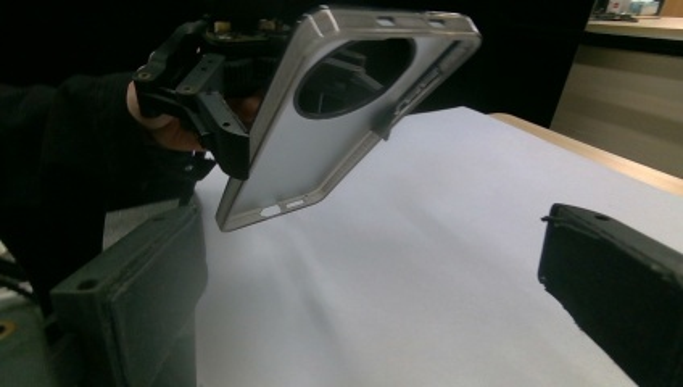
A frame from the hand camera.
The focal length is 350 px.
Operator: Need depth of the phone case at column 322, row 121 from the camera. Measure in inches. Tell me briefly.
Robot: The z-distance from the camera to the phone case at column 322, row 121 is 6.3 inches.
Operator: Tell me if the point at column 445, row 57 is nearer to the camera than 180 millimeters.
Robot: Yes.
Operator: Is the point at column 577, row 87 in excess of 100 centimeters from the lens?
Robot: Yes.
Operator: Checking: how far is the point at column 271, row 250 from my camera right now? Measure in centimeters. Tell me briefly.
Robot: From the viewpoint of this photo, the point at column 271, row 250 is 31.6 centimeters away.
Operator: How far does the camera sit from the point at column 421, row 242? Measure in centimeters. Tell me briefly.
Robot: The point at column 421, row 242 appears at a camera distance of 32.0 centimeters.
